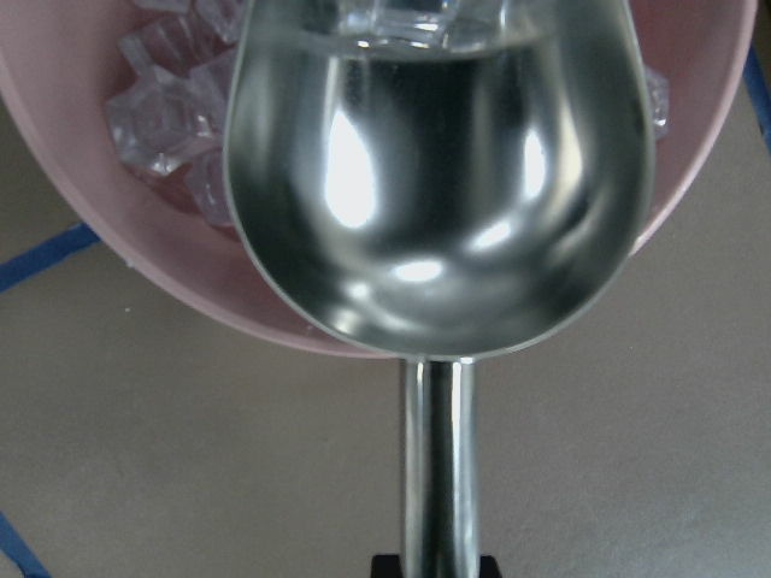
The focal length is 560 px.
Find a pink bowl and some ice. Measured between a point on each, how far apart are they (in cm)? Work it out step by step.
Pink bowl: pixel (63, 65), depth ≈ 15.3 cm
Ice: pixel (159, 125), depth ≈ 17.1 cm
Gap in the image plane ≈ 2.2 cm
Depth gap = 17.1 - 15.3 = 1.8 cm
Distance = sqrt(gap in the image plane^2 + depth gap^2) = sqrt(2.2^2 + 1.8^2) = 2.8 cm
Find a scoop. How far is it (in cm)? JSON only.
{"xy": [440, 161], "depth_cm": 12.9}
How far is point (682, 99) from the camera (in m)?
0.169
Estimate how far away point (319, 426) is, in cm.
25.5
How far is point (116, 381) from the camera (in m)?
0.239
